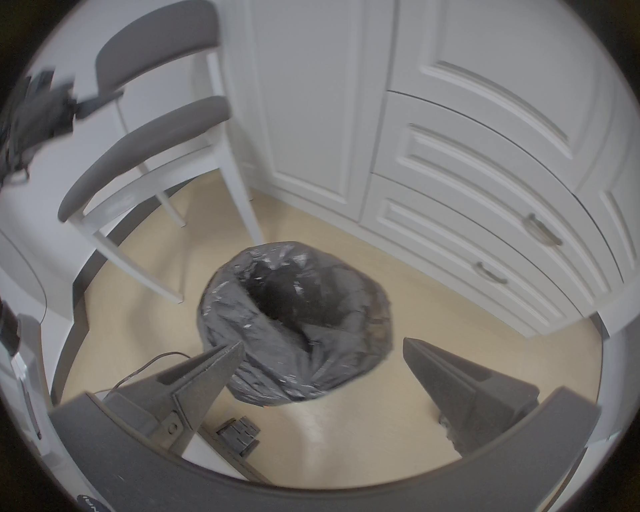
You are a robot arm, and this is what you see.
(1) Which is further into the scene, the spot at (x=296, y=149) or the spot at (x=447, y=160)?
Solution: The spot at (x=296, y=149).
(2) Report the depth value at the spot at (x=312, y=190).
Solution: 21.3 in.
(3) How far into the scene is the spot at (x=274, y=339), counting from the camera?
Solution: 7.6 in.
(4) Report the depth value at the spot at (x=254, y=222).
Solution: 14.4 in.
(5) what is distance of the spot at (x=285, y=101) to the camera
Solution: 13.4 in.
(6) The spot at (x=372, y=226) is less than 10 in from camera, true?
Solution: No.
